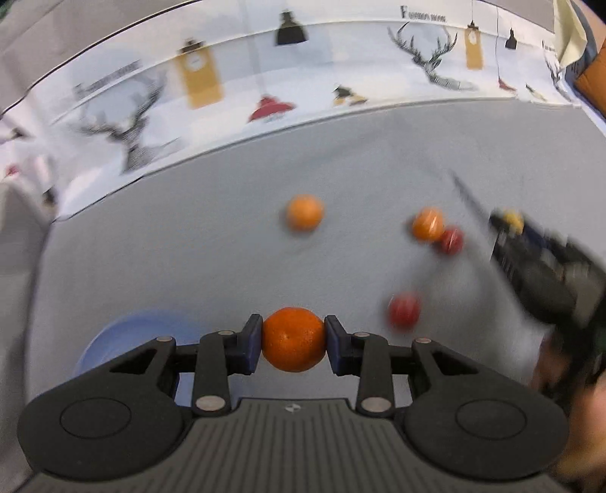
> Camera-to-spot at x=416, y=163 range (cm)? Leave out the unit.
34.7
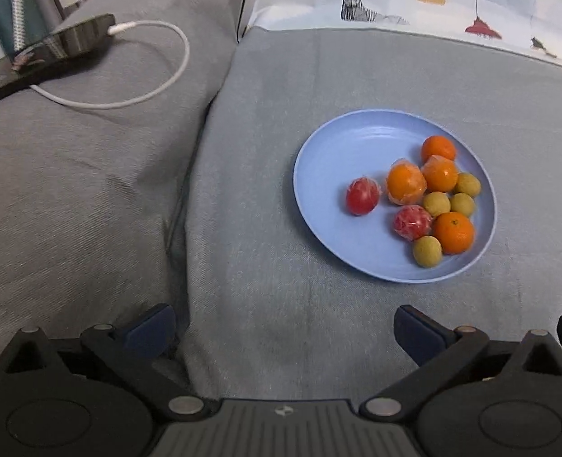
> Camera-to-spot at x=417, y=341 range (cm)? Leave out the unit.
11.2
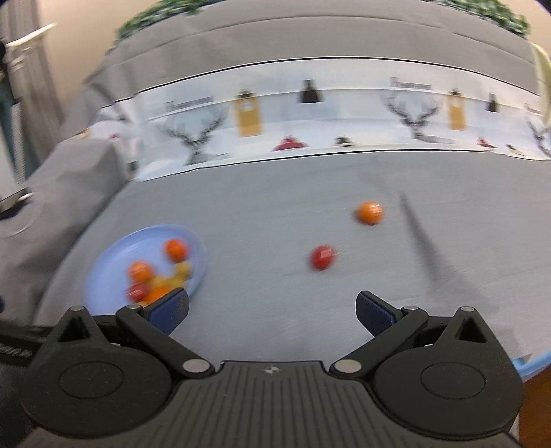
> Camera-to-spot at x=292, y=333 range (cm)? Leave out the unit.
26.7
